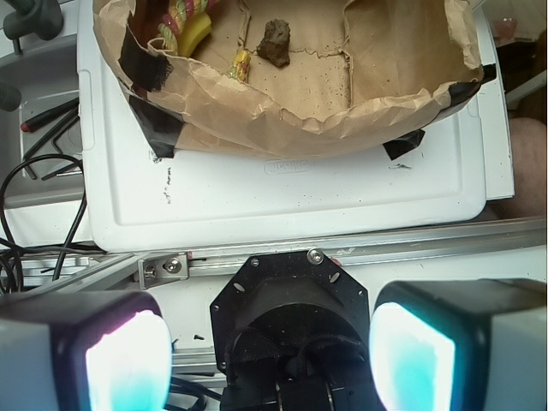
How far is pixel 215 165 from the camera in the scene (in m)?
0.28

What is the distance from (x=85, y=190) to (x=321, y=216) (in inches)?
9.41

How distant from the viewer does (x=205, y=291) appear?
0.907 feet

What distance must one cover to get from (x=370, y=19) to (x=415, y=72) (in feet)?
0.24

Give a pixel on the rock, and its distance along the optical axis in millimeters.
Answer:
(274, 41), 252 millimeters

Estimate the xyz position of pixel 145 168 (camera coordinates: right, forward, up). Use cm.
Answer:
(-11.4, 28.0, 4.1)

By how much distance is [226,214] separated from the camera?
275mm

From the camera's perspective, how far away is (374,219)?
0.27m

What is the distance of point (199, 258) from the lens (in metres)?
0.28

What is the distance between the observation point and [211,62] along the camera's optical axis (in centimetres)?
28.0

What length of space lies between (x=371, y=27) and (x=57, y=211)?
15.15 inches

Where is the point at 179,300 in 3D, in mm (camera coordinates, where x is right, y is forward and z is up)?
(-80, 277, -90)

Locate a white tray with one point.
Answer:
(282, 201)

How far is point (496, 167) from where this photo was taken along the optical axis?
267 millimetres

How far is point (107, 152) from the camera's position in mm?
279

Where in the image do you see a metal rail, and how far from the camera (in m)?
[385,244], 0.269 m

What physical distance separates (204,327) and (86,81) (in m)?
0.28
